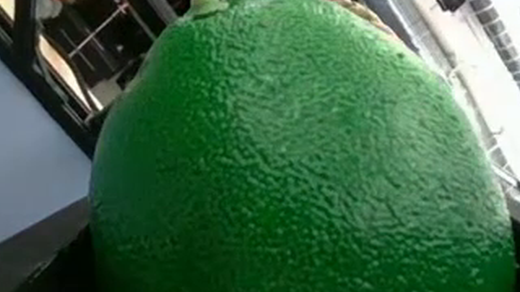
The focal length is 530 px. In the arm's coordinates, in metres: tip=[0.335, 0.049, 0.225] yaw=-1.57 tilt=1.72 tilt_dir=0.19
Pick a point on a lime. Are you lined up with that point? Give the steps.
Lime: at (307, 201)
Where the gripper would land if it went straight down: below the picture
Error right in the picture ≈ -0.011 m
Error up in the picture ≈ -0.043 m (measured in the arm's xy plane; from this camera angle, the point appears above the landing spot)
Picture right, in the arm's axes = (cos(yaw), sin(yaw)) = (cos(-1.57), sin(-1.57)) = (0.001, -1.000)
Picture up, in the arm's axes = (-sin(yaw), cos(yaw)) = (1.000, 0.001)
Move = error right × picture right + error up × picture up = -0.011 × (0.001, -1.000) + (-0.043) × (1.000, 0.001) = (-0.043, 0.011) m
Goal = tip + move = (0.335, 0.049) + (-0.043, 0.011) = (0.292, 0.060) m
Length of the move = √((-0.043)² + 0.011²) = 0.044 m
Lined up (within 0.02 m)? 0.044 ≥ 0.02, so no
